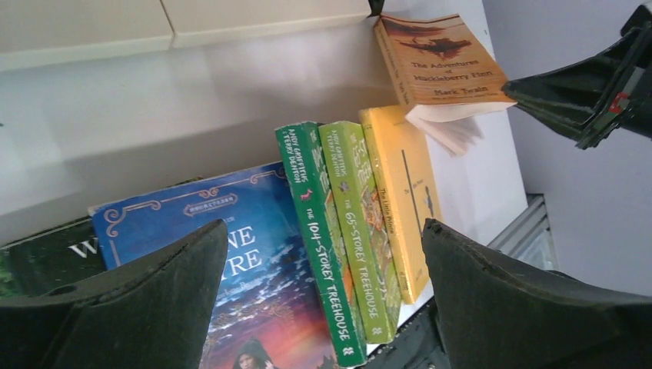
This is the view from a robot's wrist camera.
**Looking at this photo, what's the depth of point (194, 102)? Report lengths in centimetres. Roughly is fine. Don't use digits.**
twenty-nine centimetres

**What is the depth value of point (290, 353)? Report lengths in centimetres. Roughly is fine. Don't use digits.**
twenty-seven centimetres

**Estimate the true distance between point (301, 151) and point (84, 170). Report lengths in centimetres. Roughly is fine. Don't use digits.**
sixteen centimetres

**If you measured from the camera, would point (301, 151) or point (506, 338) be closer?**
point (506, 338)

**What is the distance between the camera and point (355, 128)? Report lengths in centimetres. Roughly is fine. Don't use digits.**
thirty-one centimetres

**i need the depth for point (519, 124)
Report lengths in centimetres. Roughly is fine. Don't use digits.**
sixty-seven centimetres

